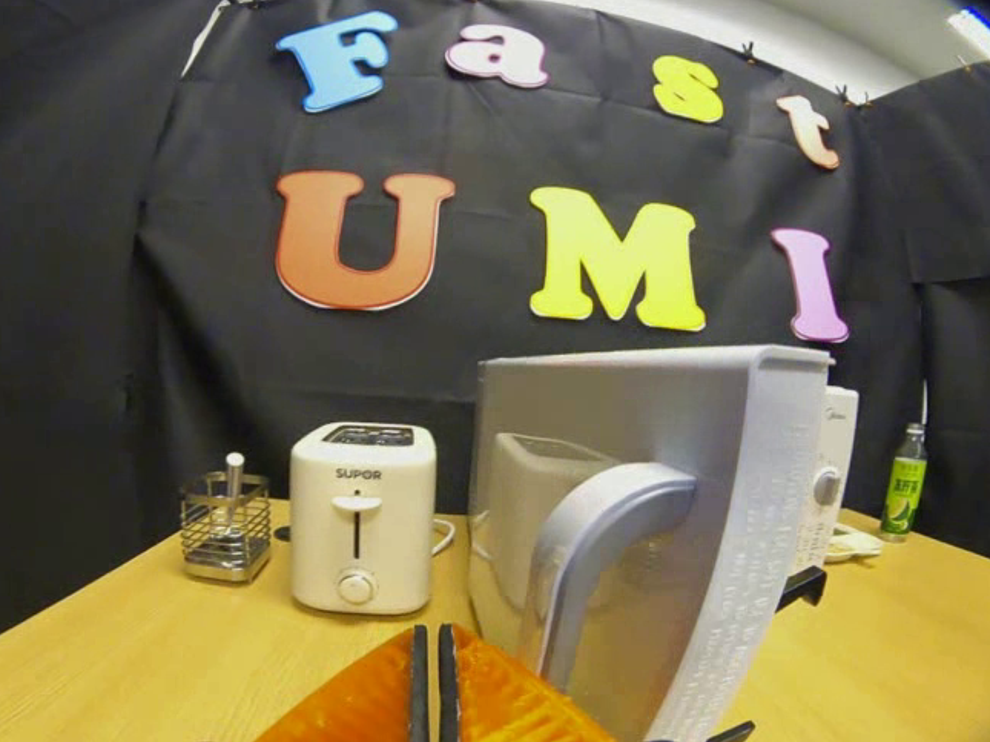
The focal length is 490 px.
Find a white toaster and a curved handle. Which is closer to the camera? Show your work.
White toaster: pixel (361, 463), depth ~ 35.3 cm
Curved handle: pixel (627, 506), depth ~ 12.4 cm
Depths: 12.4 < 35.3
Closer: curved handle
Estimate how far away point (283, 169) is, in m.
0.73
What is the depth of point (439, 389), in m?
0.78
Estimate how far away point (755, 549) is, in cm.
11.0
